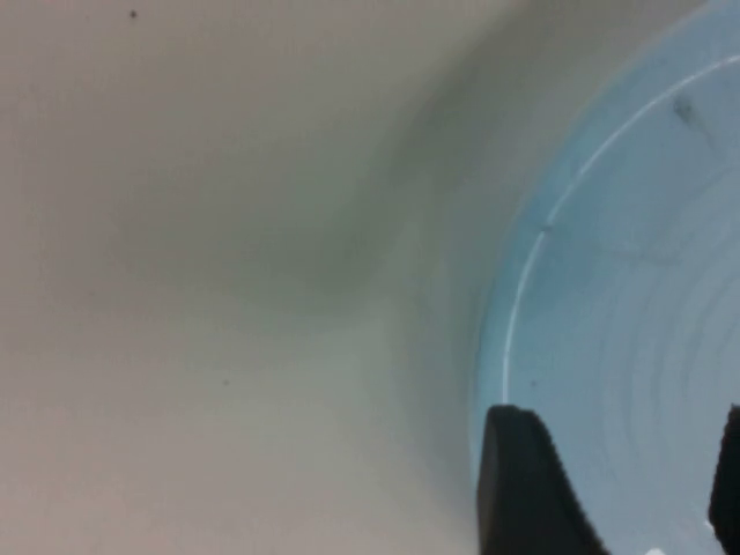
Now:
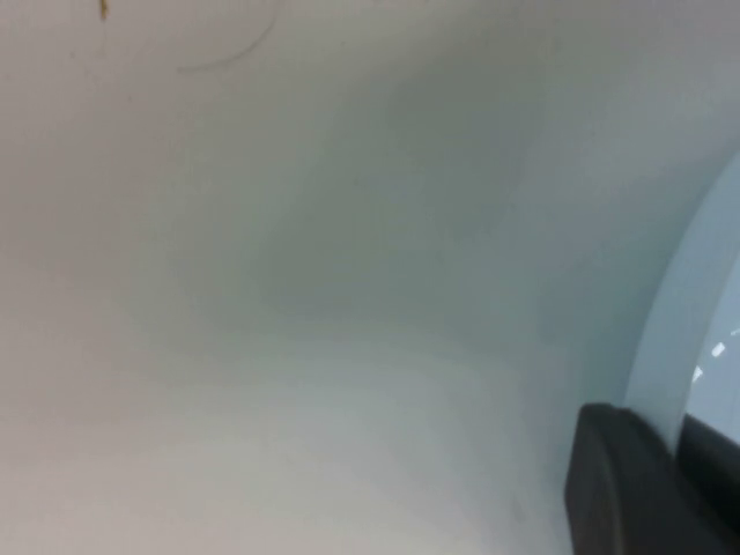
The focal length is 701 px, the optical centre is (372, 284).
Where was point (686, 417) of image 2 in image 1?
on the gripper
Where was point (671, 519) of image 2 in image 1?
on the gripper
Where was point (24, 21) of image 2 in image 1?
out of view
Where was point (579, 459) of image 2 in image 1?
on the gripper
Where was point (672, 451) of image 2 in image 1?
on the gripper
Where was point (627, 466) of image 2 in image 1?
on the gripper
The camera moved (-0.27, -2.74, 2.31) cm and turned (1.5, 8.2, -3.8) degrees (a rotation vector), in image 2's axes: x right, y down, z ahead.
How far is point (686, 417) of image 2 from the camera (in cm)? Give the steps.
Same point in image 1: it moves with the camera, so can't triangulate
Depth ≈ 10.9 cm
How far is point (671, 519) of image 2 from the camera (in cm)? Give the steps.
Same point in image 1: it moves with the camera, so can't triangulate
Depth ≈ 8.0 cm
